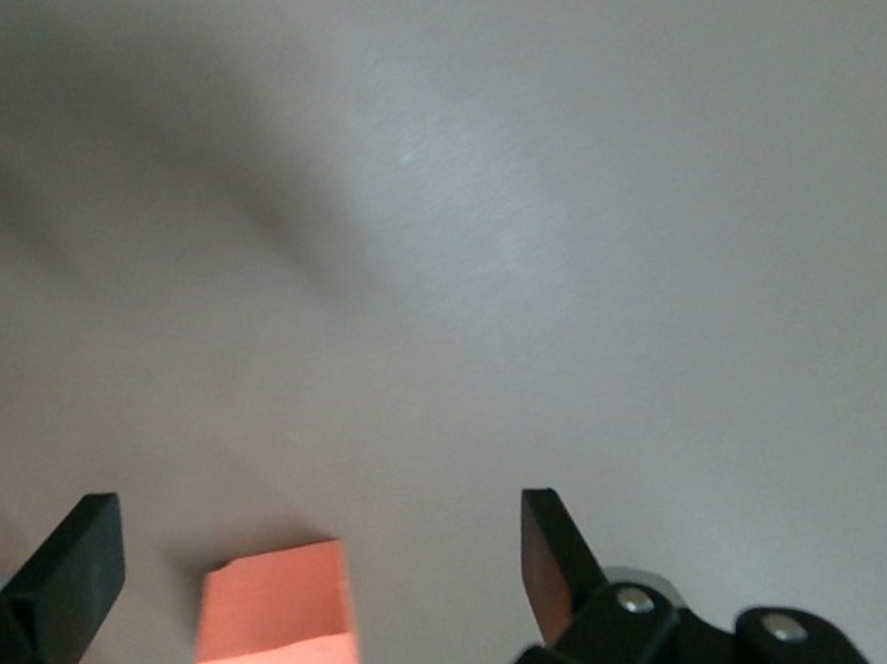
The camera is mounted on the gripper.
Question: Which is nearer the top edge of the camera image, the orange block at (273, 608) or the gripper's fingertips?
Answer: The gripper's fingertips

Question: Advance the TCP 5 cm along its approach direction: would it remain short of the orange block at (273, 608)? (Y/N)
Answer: Y

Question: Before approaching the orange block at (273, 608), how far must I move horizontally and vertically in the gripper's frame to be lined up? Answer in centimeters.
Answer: Left: 3 cm, down: 10 cm

